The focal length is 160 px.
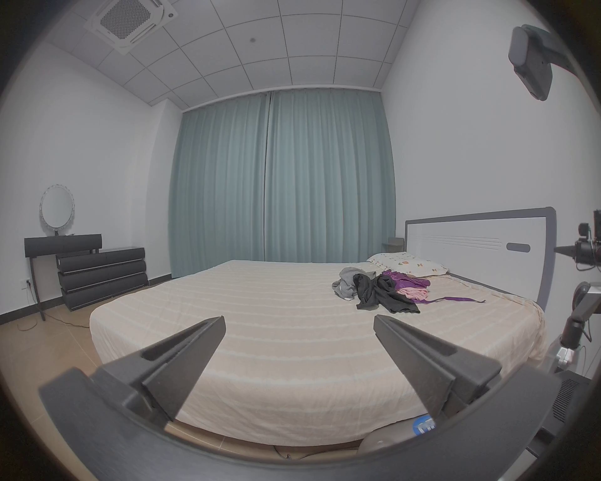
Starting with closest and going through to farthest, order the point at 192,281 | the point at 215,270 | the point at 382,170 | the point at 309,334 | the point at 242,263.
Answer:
the point at 309,334 < the point at 192,281 < the point at 215,270 < the point at 242,263 < the point at 382,170

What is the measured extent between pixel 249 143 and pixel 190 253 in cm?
180.8

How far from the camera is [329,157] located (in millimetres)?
1918

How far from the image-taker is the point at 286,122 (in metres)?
1.923

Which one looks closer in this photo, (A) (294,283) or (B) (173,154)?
(A) (294,283)

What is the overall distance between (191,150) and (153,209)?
1074 mm

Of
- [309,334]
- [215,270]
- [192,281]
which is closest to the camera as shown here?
[309,334]

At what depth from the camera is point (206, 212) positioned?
6.836ft

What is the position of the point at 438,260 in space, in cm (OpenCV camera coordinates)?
(112.3, 16.0, 106.8)

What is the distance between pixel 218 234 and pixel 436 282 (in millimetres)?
2384

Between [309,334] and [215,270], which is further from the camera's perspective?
[215,270]

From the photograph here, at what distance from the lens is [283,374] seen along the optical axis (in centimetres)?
31.4

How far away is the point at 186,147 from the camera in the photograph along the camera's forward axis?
6.753 feet

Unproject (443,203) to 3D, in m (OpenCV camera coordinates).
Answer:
(1.166, -0.304, 1.036)

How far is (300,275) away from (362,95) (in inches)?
104.86

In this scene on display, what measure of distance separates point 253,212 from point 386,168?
1.839 m

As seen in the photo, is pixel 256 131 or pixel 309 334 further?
pixel 256 131

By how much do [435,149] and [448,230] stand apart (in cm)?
71.5

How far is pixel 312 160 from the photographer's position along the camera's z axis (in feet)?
6.349

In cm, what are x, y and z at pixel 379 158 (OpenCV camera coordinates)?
(105.1, -108.6, 187.5)

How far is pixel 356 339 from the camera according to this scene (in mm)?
437

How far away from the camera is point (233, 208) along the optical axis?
6.704 feet

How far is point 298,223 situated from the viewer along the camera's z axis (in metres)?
1.994
